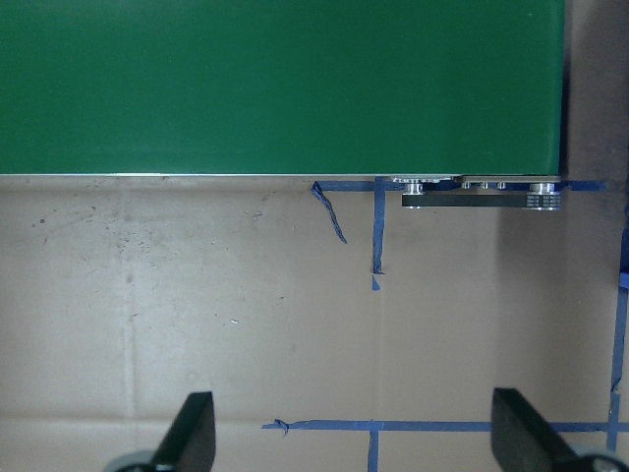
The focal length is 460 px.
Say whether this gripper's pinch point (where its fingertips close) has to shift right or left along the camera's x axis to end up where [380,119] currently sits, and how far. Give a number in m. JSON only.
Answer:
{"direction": "right", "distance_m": 0.039}

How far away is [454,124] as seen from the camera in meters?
0.36

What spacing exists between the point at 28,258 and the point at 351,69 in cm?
35.8

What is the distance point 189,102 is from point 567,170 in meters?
0.35

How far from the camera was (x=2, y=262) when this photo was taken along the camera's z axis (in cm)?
45.1

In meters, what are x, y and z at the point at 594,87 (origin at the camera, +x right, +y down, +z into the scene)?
(0.258, -0.139, 0.424)

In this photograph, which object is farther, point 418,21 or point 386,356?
point 386,356

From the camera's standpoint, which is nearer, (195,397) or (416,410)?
(195,397)

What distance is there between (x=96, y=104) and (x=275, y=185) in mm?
165

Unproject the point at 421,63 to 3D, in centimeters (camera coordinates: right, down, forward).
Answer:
(8.2, -13.6, 35.9)

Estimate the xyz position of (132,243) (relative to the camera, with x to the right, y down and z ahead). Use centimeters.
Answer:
(-18.0, 0.7, 44.7)

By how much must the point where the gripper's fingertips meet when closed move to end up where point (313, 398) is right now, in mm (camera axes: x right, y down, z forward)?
(-15, 105, 297)

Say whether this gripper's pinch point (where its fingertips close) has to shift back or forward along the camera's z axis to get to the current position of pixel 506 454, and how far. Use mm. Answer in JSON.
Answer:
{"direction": "back", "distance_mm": 26}

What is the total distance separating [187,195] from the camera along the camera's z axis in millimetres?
441

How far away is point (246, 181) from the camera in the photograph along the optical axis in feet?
1.44

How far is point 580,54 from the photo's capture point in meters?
0.42

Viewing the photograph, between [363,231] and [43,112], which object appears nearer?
[43,112]

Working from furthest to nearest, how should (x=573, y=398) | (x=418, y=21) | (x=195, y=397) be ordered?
(x=573, y=398) → (x=418, y=21) → (x=195, y=397)

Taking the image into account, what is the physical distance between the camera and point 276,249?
44.5 cm

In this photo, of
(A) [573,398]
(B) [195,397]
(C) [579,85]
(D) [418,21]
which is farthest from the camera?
(A) [573,398]

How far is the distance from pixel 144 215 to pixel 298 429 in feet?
0.86

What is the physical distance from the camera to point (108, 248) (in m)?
0.45

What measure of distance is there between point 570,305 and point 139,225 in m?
0.43

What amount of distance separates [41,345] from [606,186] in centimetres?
57.4

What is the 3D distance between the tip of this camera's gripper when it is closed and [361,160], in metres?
0.24

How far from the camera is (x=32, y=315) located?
1.494ft

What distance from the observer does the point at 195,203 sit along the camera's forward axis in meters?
0.44
